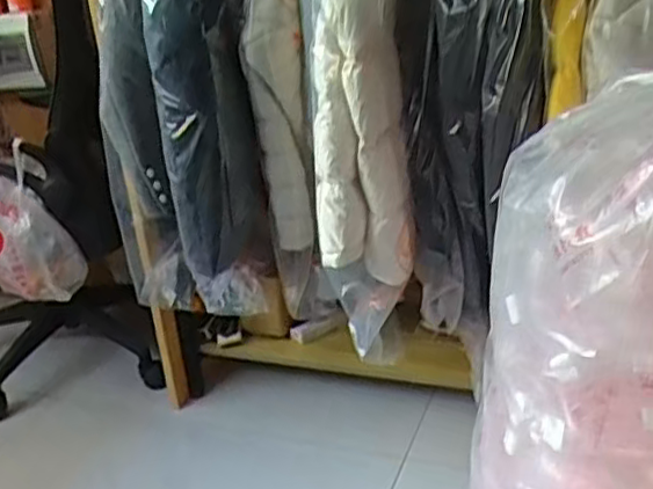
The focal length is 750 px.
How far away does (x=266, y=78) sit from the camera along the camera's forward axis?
1.210 m

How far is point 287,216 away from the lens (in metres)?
1.354

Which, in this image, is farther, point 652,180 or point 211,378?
point 211,378

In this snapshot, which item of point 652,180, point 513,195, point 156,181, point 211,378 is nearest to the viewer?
point 652,180

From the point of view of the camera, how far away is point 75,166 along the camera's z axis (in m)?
1.609

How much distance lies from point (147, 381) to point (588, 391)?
1.243m

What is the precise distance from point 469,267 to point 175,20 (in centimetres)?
62.3

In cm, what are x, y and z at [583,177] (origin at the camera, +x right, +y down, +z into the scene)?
(25.5, -6.6, 73.3)

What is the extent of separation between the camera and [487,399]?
953mm

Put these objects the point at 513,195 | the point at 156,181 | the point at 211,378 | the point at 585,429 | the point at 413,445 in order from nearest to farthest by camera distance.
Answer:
the point at 585,429 → the point at 513,195 → the point at 156,181 → the point at 413,445 → the point at 211,378

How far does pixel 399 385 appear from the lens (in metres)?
1.607

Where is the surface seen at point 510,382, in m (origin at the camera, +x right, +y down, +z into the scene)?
(0.215, 0.162, 0.864)

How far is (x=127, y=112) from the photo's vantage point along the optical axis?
1.309 meters

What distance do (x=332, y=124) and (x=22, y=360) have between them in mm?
1064

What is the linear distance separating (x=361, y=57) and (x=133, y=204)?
22.19 inches

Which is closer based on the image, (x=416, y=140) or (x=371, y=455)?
(x=416, y=140)

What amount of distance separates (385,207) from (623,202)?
1.719 feet

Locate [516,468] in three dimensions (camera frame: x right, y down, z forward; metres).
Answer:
(0.223, 0.263, 0.869)

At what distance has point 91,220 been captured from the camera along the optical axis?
5.981ft

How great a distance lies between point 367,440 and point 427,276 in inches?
17.54

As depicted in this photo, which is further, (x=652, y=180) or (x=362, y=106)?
(x=362, y=106)

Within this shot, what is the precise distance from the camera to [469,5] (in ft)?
3.074

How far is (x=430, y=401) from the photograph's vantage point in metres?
1.565
